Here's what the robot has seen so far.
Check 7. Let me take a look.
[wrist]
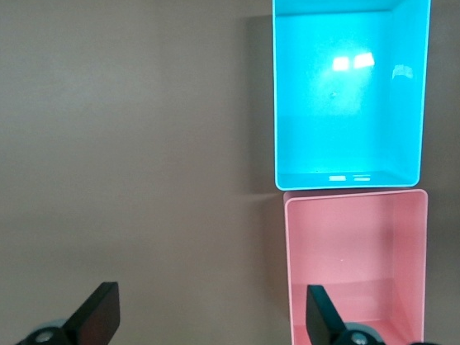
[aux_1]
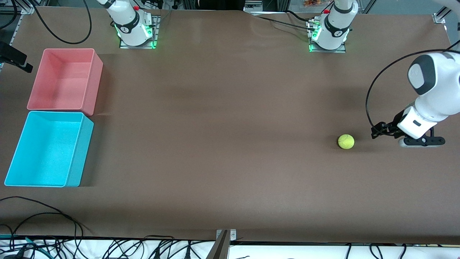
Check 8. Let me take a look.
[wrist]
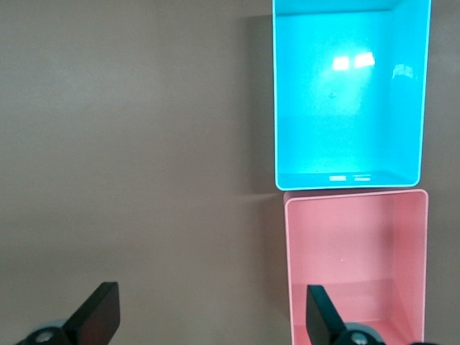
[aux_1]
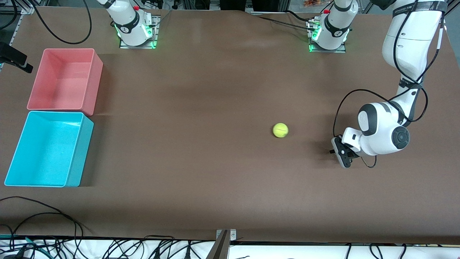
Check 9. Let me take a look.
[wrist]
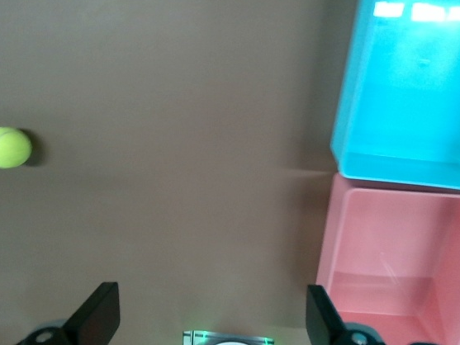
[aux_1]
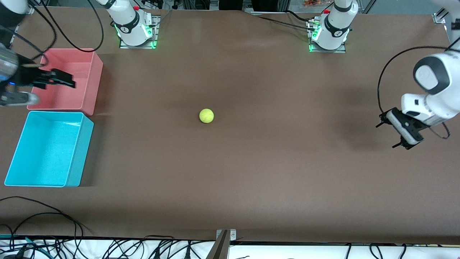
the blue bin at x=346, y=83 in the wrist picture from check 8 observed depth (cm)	59.5
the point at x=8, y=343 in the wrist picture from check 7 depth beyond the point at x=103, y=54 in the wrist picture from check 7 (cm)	9.8
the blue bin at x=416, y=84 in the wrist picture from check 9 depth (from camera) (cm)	48.6
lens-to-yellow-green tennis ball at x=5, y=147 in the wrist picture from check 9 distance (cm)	48.3
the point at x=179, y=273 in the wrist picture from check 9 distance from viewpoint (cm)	62.1
